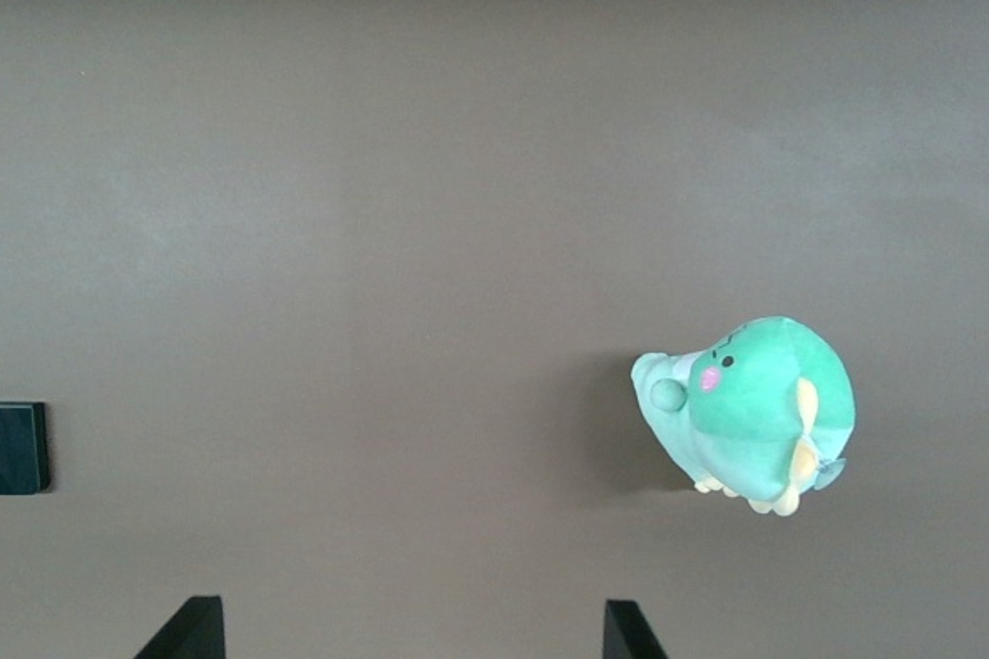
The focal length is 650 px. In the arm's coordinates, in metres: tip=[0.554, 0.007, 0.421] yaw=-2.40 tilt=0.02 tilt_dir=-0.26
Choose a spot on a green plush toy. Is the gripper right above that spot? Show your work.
Green plush toy: at (753, 412)
Going straight down, the gripper lands at: (450, 399)
Gap right in the image ≈ 0.198 m
Gap up in the image ≈ 0.013 m
Image right, in the arm's axes = (cos(yaw), sin(yaw)) = (cos(-2.40), sin(-2.40)) = (-0.737, -0.675)
Image up, in the arm's axes = (-sin(yaw), cos(yaw)) = (0.675, -0.737)
Move = gap right × image right + gap up × image up = 0.198 × (-0.737, -0.675) + 0.013 × (0.675, -0.737) = (-0.137, -0.143) m
Target = tip + move = (0.554, 0.007) + (-0.137, -0.143) = (0.417, -0.136) m
Length of the move = √((-0.137)² + (-0.143)²) = 0.198 m
Lined up (within 0.02 m)? 0.198 ≥ 0.02, so no
